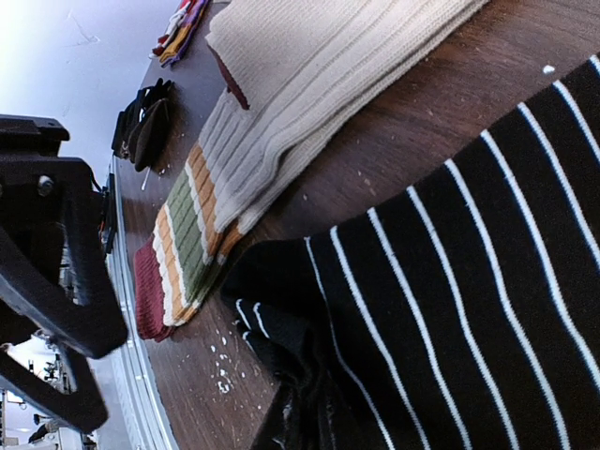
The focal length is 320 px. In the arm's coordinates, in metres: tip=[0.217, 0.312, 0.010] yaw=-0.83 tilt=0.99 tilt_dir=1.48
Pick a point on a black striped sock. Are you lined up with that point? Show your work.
Black striped sock: at (427, 323)
Where the gripper would land if it went straight down: (315, 392)
Offset right in the picture ≈ 0.040 m
Offset up in the picture ≈ 0.023 m
Picture right, in the arm's axes = (cos(yaw), sin(yaw)) = (cos(-0.83), sin(-0.83)) = (0.675, -0.738)
Picture up, in the arm's axes = (-sin(yaw), cos(yaw)) = (0.738, 0.675)
Move = offset right * picture right + offset up * picture up = 0.040 * (0.675, -0.738) + 0.023 * (0.738, 0.675) = (0.044, -0.014) m
Goal = tip + move = (0.217, 0.312) + (0.044, -0.014) = (0.261, 0.298) m
Distance to move = sqrt(0.044^2 + (-0.014)^2) = 0.046 m
Lined up (within 0.02 m)? 0.046 >= 0.02, so no
